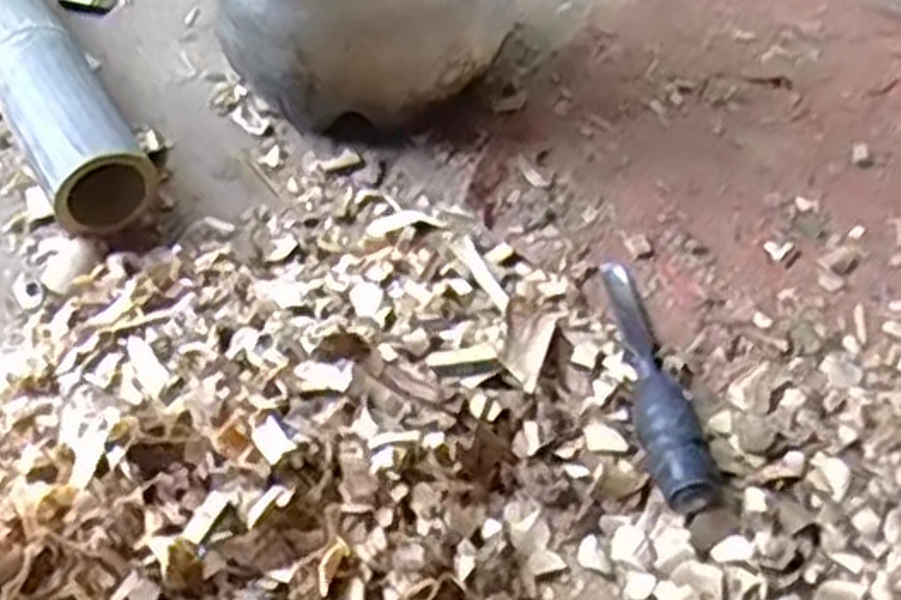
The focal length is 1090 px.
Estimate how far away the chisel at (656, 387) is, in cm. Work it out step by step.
Opposite edges: (606, 263), (698, 512)
True size ≈ 16.6 cm
Size in the image = √((698 − 606)² + (512 − 263)²) = 265 px
Depth = focal length × true size ÷ size in the image = 1090 × 16.6 ÷ 265 = 68.3 cm
